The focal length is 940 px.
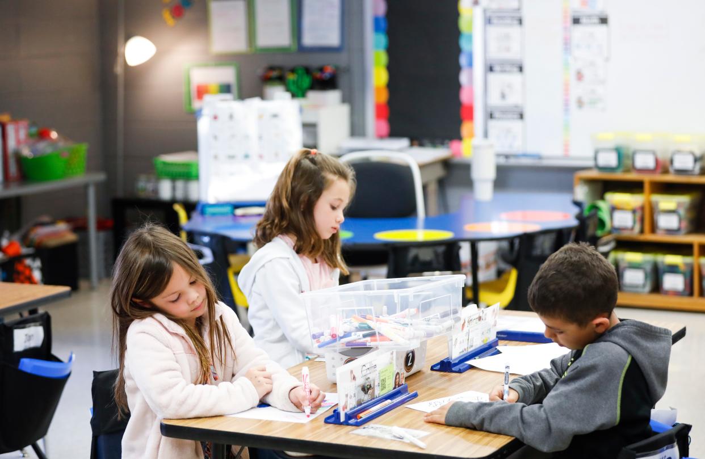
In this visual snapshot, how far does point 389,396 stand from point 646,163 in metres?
3.88

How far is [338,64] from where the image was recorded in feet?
20.6

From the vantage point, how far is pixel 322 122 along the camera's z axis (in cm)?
588

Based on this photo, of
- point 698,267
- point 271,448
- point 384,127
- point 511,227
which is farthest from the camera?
point 384,127

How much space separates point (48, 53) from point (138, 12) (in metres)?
0.77

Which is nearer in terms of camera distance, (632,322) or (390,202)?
(632,322)

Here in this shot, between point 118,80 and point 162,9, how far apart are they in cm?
63

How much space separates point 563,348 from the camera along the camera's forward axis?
2.32m

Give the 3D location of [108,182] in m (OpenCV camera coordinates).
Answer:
(-1.84, -0.35, 7.11)

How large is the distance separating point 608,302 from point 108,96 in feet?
19.2

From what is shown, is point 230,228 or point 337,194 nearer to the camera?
point 337,194

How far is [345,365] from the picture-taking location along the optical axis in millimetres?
1790

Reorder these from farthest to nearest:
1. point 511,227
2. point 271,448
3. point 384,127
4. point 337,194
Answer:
point 384,127 > point 511,227 > point 337,194 > point 271,448

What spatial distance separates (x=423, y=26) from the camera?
602 centimetres

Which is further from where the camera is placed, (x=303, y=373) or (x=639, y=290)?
(x=639, y=290)

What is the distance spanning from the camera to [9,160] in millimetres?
5664

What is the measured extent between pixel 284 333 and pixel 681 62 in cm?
379

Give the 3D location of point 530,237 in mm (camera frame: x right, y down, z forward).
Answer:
(763, 34, 4043)

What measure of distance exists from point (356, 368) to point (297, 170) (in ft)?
2.85

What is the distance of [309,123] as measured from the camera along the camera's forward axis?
594 cm

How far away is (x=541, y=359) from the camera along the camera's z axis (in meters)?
2.21

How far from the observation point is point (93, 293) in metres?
6.13

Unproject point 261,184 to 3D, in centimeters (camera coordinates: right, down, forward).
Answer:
(-46, -23, 477)
